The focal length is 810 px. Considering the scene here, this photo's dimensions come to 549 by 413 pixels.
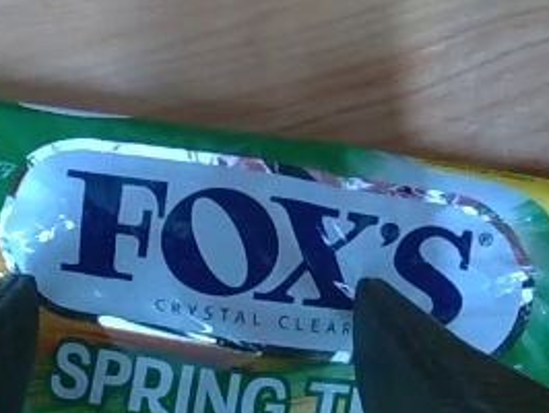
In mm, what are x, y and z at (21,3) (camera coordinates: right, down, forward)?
(-51, -41, 157)

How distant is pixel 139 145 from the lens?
0.475 feet

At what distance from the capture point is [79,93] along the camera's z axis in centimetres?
16.1

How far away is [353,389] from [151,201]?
0.050 m

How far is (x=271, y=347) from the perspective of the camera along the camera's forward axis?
0.480 feet

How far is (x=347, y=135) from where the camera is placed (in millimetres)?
160

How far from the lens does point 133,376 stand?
0.147 meters

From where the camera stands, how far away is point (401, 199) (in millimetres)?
145

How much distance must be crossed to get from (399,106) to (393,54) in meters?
0.010

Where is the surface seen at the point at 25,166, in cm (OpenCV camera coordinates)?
(-4.6, -0.7, 14.6)

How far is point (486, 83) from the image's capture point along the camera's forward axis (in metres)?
0.156

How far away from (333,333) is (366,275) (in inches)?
0.47

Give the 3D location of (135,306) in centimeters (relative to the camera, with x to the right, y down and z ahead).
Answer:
(-2.6, 1.8, 14.6)

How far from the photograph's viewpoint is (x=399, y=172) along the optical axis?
14.7 cm

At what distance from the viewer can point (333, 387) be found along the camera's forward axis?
14.7cm

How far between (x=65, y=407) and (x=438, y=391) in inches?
3.18

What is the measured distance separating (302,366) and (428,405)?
0.054m

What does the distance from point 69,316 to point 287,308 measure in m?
0.040
